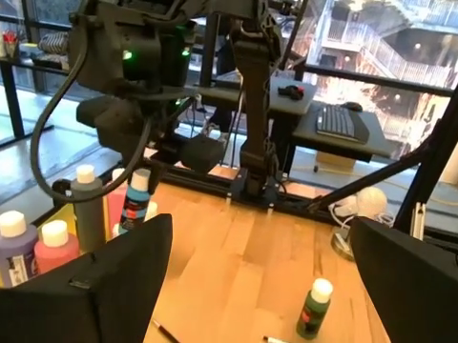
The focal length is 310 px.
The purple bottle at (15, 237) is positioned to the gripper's left.
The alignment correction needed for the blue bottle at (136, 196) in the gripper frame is 13.9 cm left and 11.5 cm down.
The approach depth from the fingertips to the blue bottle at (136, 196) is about 28.4 cm.
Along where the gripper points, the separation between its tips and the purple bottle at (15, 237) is 23.3 cm.
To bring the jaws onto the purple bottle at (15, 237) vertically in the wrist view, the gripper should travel 14.8 cm down.
